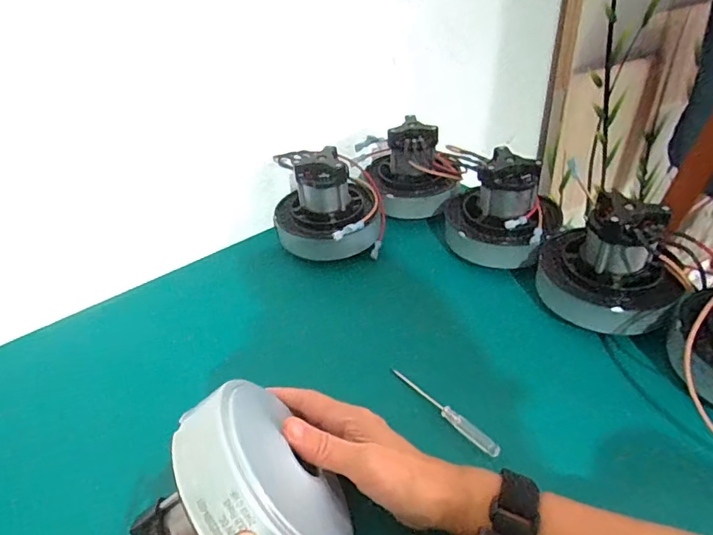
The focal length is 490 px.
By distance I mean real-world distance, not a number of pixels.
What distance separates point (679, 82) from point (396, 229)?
0.745 metres

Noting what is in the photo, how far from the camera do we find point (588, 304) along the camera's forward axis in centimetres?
45.6

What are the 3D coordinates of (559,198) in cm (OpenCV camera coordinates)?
(42.0, -14.2, 101.4)

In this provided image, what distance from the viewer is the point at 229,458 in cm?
24.7

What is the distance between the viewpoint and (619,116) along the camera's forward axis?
3.175 ft

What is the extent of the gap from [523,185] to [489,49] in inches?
14.64

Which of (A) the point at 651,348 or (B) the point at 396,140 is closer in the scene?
(A) the point at 651,348

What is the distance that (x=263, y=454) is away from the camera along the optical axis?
26.6 centimetres

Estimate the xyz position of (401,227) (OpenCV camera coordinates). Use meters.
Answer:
(0.059, -0.052, 0.638)

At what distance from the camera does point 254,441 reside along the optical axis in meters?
0.269

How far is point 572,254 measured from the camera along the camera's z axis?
48.2cm

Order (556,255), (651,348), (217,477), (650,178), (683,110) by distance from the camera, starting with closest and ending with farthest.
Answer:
(217,477) < (651,348) < (556,255) < (683,110) < (650,178)

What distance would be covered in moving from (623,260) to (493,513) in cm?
27.3

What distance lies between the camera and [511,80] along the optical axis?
86.0cm

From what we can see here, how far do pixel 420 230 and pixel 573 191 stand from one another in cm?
54.1

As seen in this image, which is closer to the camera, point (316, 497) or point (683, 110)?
point (316, 497)

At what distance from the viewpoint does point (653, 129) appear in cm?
102.6

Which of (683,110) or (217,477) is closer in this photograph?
(217,477)

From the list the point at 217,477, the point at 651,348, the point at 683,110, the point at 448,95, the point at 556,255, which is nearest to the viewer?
the point at 217,477

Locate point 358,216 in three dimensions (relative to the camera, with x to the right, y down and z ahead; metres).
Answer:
(0.002, -0.060, 0.578)

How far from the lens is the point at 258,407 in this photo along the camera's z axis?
0.301m

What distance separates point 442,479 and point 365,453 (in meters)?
0.053

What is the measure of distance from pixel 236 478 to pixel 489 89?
769 millimetres
